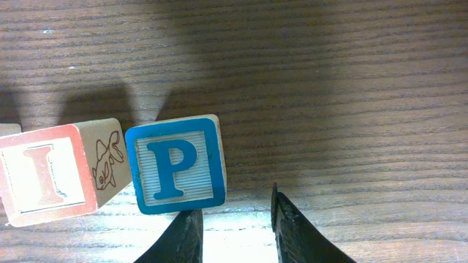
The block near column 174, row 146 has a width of 0.030m.
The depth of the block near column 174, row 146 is 0.076m.
